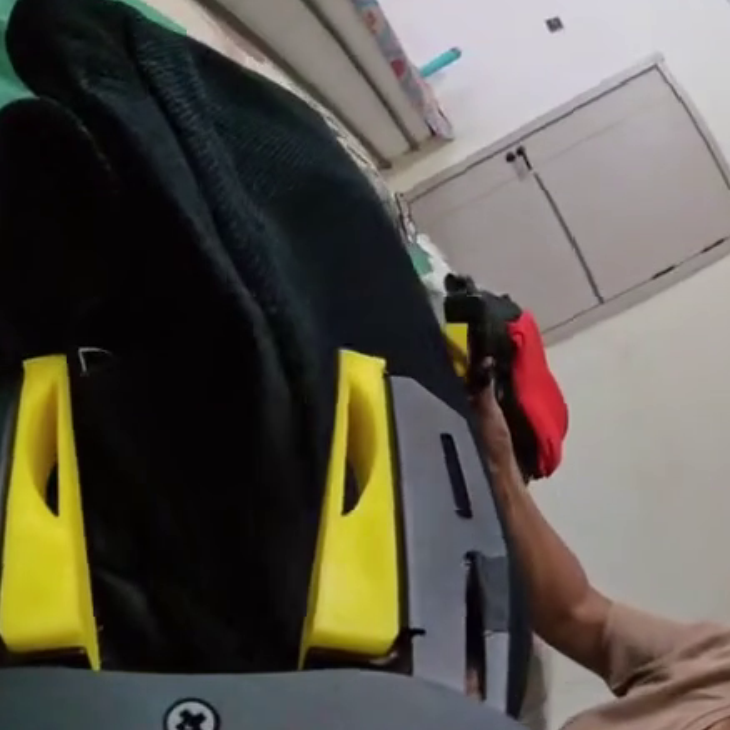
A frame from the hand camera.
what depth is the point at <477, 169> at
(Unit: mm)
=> 2984 mm
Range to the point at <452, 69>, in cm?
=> 291.8 cm
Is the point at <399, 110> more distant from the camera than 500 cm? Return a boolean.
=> false
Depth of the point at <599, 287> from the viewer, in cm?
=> 284.5 cm
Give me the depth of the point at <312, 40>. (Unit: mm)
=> 1617 mm
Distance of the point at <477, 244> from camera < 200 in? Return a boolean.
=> true
